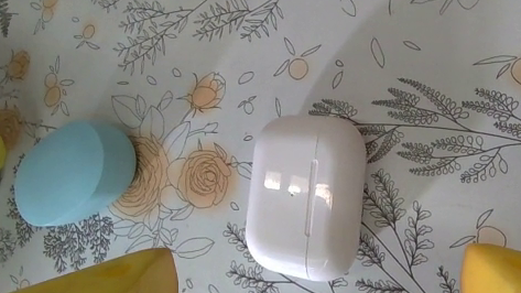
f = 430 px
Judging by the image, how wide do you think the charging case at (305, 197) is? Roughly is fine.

approximately 42 mm

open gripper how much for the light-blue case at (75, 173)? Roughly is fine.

approximately 44 mm

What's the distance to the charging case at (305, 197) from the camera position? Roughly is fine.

approximately 152 mm

